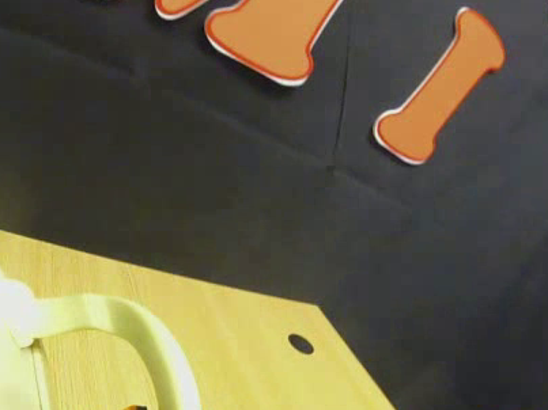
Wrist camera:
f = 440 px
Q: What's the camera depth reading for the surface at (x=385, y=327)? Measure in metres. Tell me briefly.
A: Its depth is about 0.863 meters.
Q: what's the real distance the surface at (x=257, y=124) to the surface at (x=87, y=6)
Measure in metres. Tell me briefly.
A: That's roughly 0.298 meters.
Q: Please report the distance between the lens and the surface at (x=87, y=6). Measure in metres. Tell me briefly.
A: Approximately 0.424 meters.
